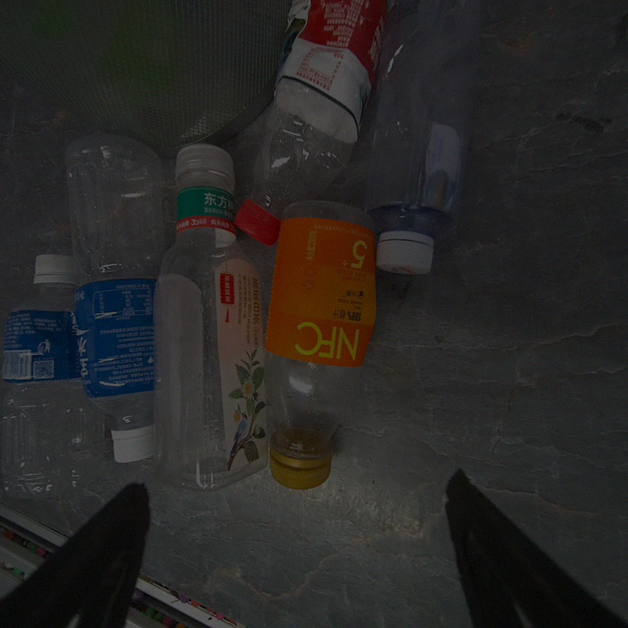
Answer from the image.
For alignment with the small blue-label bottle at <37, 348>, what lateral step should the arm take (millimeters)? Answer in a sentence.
The sideways correction needed to align the end effector with the small blue-label bottle at <37, 348> is 178 mm to the left.
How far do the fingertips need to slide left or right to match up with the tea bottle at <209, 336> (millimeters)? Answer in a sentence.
Lining my fingers up with the tea bottle at <209, 336> takes a sideways move of 51 mm to the left.
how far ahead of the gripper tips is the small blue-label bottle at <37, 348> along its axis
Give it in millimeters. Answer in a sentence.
The small blue-label bottle at <37, 348> lies ahead of the gripper tips, along the gripper axis, by 145 mm.
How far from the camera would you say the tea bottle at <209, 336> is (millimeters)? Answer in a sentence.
Along the camera's viewing axis, the tea bottle at <209, 336> is 212 mm out.
